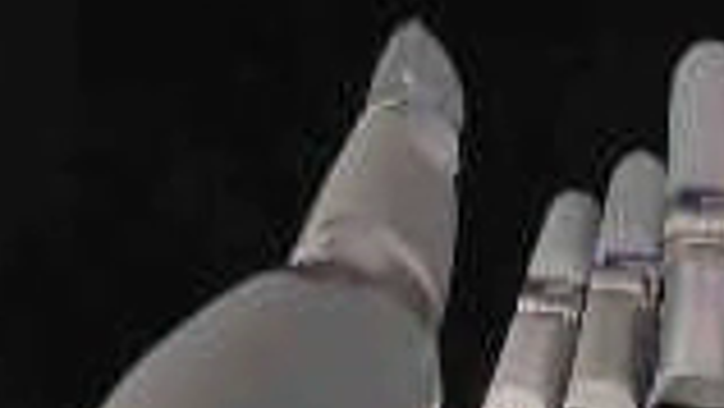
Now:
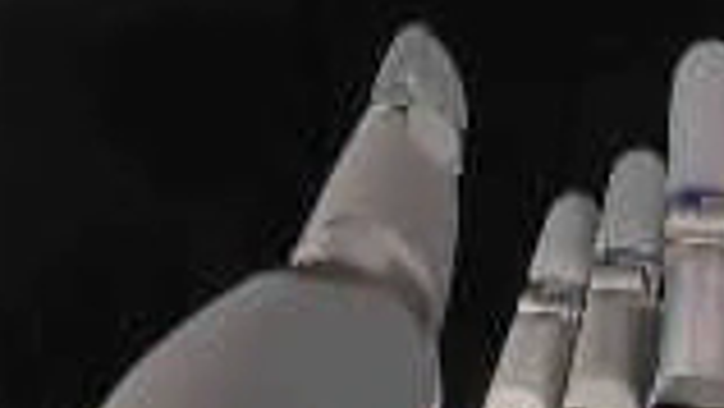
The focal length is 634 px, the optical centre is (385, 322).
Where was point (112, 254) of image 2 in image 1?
[87, 177]
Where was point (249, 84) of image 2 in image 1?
[226, 16]
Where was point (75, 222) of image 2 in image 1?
[52, 145]
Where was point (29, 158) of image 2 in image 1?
[9, 82]
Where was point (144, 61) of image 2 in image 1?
out of view
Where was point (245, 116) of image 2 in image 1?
[220, 47]
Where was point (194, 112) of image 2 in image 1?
[171, 41]
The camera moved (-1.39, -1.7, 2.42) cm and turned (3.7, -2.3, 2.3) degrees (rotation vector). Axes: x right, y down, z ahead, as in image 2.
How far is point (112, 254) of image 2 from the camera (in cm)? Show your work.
In image 1: (87, 177)
Lens distortion: too large to triangulate
Estimated depth ≈ 76.8 cm
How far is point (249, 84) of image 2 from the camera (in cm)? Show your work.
In image 1: (226, 16)
Lens distortion: too large to triangulate
Estimated depth ≈ 76.0 cm
